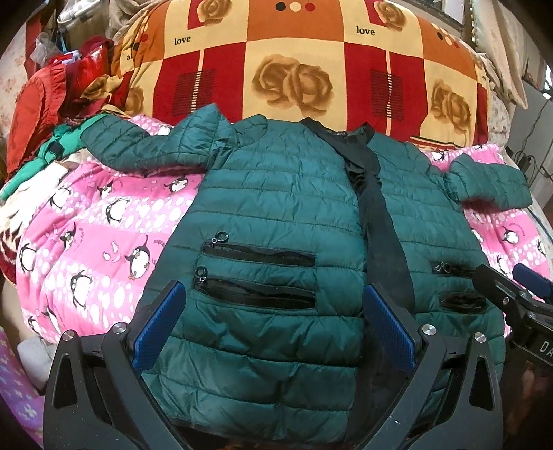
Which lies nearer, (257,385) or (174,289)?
(174,289)

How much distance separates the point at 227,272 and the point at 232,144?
22.2 cm

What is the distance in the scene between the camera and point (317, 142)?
0.38m

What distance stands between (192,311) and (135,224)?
17.2cm

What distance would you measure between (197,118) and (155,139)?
0.15 meters

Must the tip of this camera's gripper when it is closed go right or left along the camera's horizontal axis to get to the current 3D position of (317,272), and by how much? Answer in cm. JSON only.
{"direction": "right", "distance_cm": 4.2}

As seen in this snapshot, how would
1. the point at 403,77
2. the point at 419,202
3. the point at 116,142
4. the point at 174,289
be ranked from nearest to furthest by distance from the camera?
the point at 174,289 → the point at 419,202 → the point at 116,142 → the point at 403,77

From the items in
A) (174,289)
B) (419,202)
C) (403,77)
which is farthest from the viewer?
(403,77)

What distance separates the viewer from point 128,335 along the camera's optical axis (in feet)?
0.20

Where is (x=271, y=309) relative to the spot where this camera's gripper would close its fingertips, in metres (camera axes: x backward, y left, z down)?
(-0.043, 0.002, 0.036)

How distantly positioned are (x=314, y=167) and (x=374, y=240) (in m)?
0.15

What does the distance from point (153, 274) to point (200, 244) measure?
2.33 inches

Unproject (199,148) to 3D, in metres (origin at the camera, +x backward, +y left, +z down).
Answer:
(-0.294, 0.113, -0.119)

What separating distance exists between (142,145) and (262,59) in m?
0.37

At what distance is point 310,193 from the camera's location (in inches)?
10.68

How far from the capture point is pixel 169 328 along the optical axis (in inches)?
3.39

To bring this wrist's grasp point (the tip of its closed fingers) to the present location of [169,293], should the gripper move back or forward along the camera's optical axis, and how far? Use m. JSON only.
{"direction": "back", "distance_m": 0.037}

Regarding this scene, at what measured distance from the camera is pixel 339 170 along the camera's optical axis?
0.32 metres

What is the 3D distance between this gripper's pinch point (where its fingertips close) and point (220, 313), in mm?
73

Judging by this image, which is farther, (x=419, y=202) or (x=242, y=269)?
(x=419, y=202)

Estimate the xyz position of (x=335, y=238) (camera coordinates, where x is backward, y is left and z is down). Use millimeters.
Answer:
(-224, -67, 12)

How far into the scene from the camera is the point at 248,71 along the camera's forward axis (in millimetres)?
445

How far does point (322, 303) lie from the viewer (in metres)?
0.18

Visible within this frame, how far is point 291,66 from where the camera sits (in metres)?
0.43

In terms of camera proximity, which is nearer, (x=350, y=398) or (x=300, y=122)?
(x=350, y=398)

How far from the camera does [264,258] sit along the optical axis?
8.18 inches

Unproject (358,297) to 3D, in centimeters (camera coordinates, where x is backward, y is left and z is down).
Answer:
(-17.9, -7.8, 6.5)
